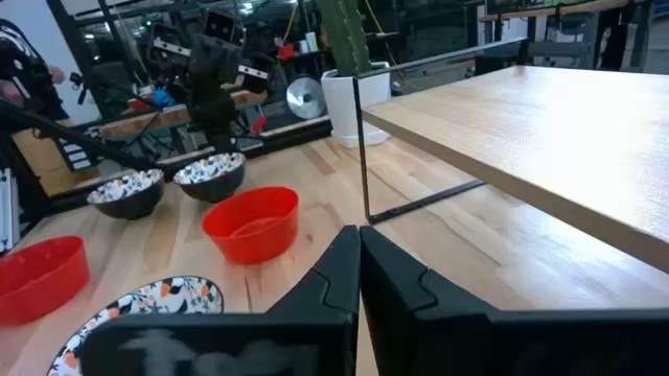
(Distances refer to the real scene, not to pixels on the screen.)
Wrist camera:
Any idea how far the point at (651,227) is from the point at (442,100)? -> around 209 millimetres
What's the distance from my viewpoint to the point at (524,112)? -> around 234 millimetres
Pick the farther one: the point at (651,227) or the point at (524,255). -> the point at (524,255)
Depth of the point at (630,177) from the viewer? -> around 141 millimetres
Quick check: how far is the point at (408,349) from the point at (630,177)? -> around 140 millimetres
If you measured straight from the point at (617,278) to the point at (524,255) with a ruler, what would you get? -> around 70 millimetres
